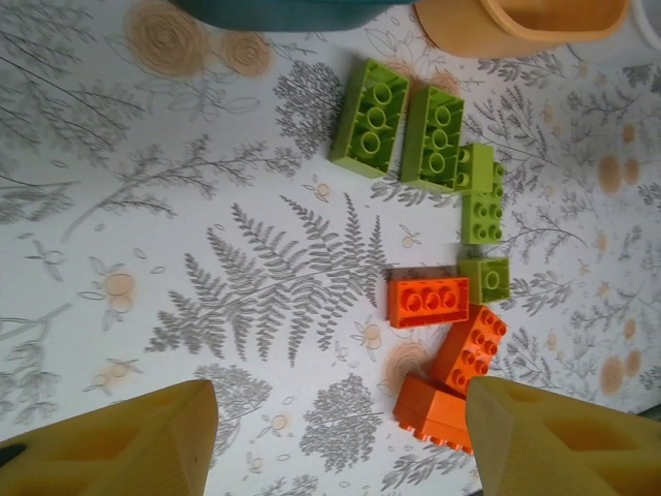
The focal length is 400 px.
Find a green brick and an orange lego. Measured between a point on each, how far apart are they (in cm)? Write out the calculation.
Green brick: pixel (377, 90), depth ≈ 24.9 cm
Orange lego: pixel (420, 302), depth ≈ 27.4 cm
Offset in the image plane ≈ 13.8 cm
Depth offset = 27.4 - 24.9 = 2.5 cm
Distance = √(offset in the image plane² + depth offset²) = √(13.8² + 2.5²) = 14.0 cm
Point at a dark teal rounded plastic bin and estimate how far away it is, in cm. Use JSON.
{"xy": [290, 20], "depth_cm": 20.8}
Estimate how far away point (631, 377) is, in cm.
42.1
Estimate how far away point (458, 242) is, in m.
0.304
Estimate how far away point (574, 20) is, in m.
0.310
